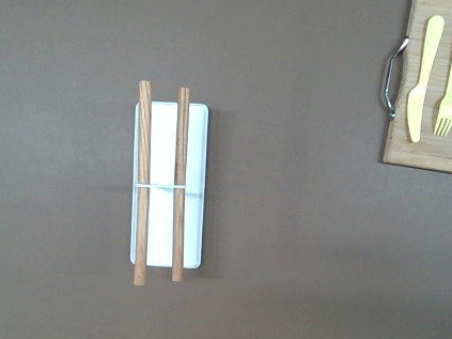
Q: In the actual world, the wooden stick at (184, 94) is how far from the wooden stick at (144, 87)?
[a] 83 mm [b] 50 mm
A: [b]
